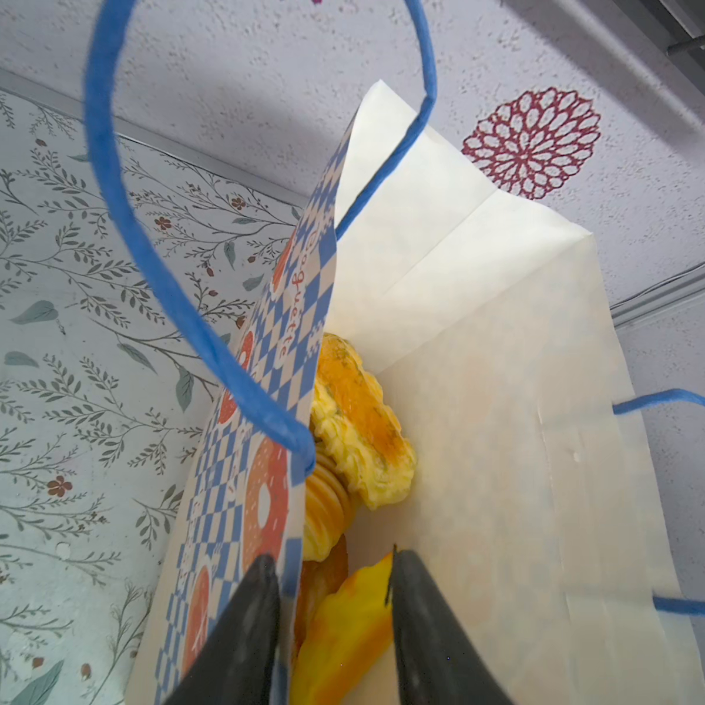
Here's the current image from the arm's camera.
How big is the gap between the gripper tips and the paper bag @ (510, 426)? Measure in centimeters. Answer in JSON.
Answer:
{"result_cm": 17.9}
